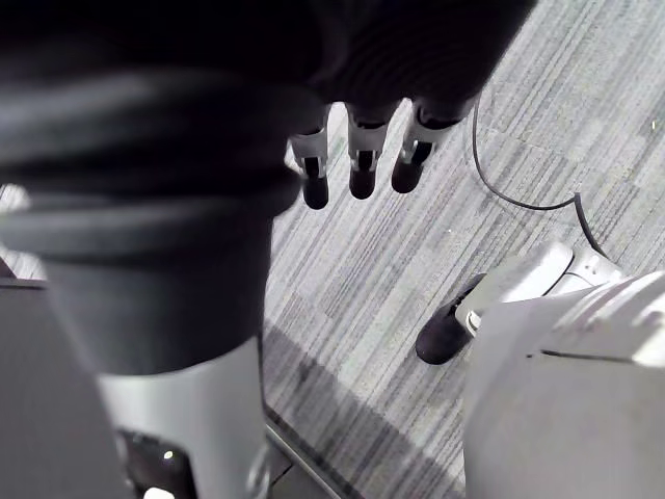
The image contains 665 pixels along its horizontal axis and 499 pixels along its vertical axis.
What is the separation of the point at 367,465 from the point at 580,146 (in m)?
0.740

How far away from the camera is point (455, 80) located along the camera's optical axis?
0.235 feet

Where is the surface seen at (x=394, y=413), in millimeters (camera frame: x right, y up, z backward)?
(141, -302, -626)

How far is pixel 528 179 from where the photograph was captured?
60.9 centimetres

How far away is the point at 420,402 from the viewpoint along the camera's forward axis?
2.011 ft

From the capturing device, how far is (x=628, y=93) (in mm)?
569

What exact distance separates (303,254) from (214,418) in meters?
0.662

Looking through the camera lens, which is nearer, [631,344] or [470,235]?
[631,344]

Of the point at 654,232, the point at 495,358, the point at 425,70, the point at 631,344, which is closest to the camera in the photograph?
the point at 425,70

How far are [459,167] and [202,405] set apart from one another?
69.5 centimetres

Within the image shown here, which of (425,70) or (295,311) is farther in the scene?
(295,311)

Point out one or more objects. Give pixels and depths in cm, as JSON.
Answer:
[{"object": "floor", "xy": [416, 269], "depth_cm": 64.9}]

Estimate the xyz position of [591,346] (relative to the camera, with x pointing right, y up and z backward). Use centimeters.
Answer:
(10.4, -3.3, -12.1)

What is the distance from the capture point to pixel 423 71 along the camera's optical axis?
67mm

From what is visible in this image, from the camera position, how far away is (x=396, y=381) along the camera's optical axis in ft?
2.076

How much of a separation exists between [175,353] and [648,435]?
117 millimetres

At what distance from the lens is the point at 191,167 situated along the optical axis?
0.052m

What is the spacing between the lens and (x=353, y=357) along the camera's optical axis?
2.185 ft
